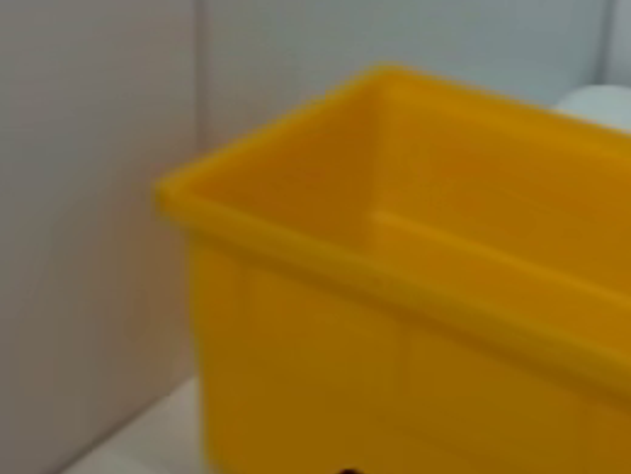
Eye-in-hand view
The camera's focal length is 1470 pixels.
the surface at (578, 346) distance from lens	41.3 centimetres
the surface at (20, 88) distance from viewpoint	47.0 centimetres
camera range to the surface at (81, 324)	53.3 centimetres
